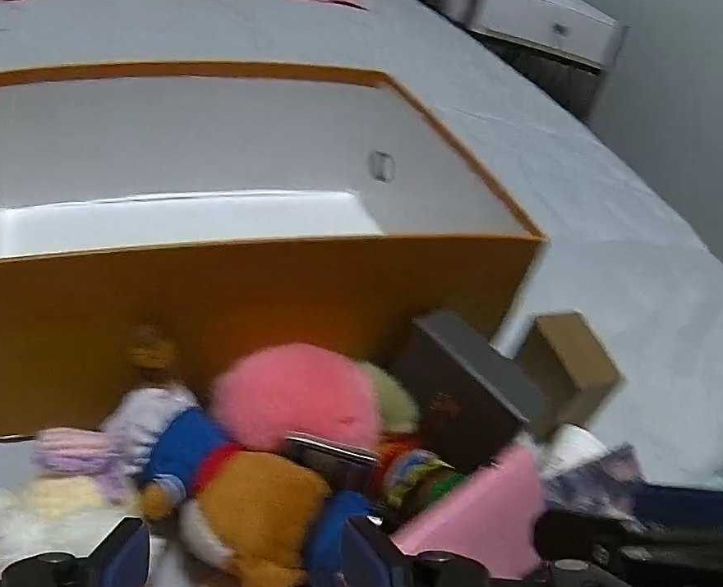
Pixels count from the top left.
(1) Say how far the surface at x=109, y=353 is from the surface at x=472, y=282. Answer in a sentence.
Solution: It comes to 18.2 cm.
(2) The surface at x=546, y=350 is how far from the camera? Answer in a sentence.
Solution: It's roughly 35.2 cm from the lens.
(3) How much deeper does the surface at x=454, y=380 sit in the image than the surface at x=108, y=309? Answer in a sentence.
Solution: That's about 5.7 cm.
